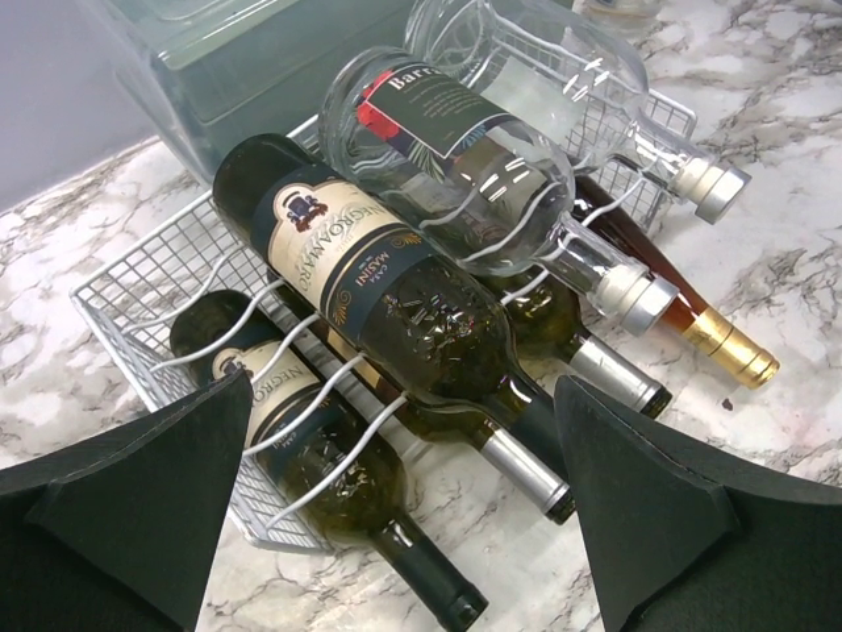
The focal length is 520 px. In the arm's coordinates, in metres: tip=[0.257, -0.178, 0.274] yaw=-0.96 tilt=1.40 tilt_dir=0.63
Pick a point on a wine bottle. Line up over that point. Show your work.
Wine bottle: at (396, 296)
Spot straight below the gripper: (451, 526)
Gap right in the image: about -0.016 m
Gap up in the image: about 0.085 m
Image right, in the arm's axes = (cos(yaw), sin(yaw)) = (cos(-0.96), sin(-0.96)) = (0.574, -0.819)
Image up, in the arm's axes = (-sin(yaw), cos(yaw)) = (0.819, 0.574)
Move = gap right * image right + gap up * image up = -0.016 * (0.574, -0.819) + 0.085 * (0.819, 0.574) = (0.060, 0.062) m
New position = tip + move = (0.257, -0.178) + (0.060, 0.062) = (0.317, -0.116) m
Length of the move = sqrt(0.060^2 + 0.062^2) = 0.086 m
Lined up before the move (within 0.02 m)? 0.086 >= 0.02, so no
